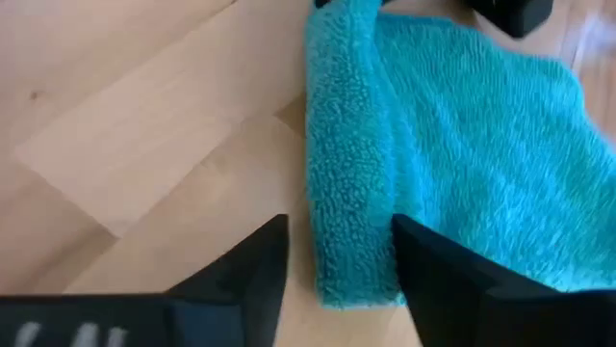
the teal towel at x=456, y=143 forward offset from the gripper tips along the tool axis ... 1.6 in
TCP vertical move in camera frame for the teal towel at x=456, y=143 ... up
the teal towel at x=456, y=143 L/R of the gripper ... right
